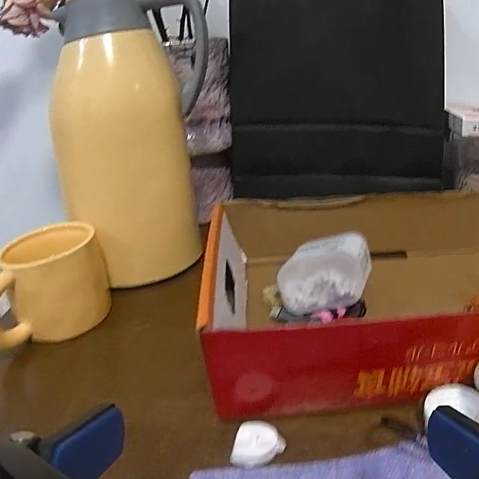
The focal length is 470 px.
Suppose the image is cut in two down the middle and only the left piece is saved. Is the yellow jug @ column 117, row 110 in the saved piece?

yes

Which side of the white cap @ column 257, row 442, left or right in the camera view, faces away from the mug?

right

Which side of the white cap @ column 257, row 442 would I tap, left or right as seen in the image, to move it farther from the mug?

left

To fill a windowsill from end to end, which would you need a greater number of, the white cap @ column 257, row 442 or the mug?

the white cap

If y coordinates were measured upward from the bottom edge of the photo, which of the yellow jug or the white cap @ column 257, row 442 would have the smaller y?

the white cap

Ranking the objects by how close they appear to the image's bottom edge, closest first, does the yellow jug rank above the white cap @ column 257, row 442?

no

